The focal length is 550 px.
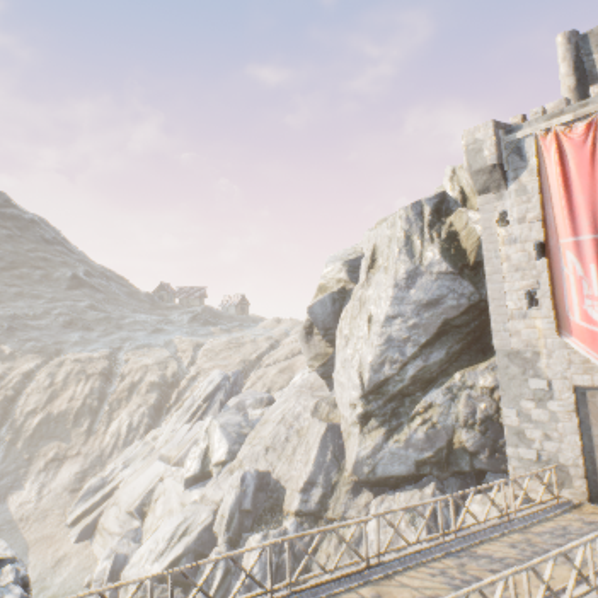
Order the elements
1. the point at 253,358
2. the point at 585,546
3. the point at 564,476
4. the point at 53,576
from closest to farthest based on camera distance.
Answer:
the point at 585,546 → the point at 564,476 → the point at 53,576 → the point at 253,358

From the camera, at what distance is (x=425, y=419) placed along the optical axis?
27.0m

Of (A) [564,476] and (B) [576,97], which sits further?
(B) [576,97]

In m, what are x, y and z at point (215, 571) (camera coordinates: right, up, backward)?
(-4.54, -14.07, -30.57)

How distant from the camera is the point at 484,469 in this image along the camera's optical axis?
25.7 meters

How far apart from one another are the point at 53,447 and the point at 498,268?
1782 inches

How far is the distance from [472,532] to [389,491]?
10.3m

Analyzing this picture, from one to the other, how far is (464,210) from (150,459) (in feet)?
104

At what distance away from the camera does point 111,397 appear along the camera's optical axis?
5950 cm

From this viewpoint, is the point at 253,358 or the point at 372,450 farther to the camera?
the point at 253,358

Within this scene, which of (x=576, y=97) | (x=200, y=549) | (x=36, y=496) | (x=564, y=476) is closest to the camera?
(x=564, y=476)

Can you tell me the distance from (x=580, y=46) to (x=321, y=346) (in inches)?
942

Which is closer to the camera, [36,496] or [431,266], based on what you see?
[431,266]

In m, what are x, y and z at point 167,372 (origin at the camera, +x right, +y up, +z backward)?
(-15.78, -8.38, -65.43)

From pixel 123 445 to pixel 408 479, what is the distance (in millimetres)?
32707

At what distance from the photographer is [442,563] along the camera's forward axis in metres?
16.0

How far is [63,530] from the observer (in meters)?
42.3

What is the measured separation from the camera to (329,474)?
31.6m

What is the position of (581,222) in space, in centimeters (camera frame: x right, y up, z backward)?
(1016, 291, -2045)

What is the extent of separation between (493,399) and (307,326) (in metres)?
17.0

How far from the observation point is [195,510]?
35701mm

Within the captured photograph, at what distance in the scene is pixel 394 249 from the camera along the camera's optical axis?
29.1 meters

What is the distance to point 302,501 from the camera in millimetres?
31128
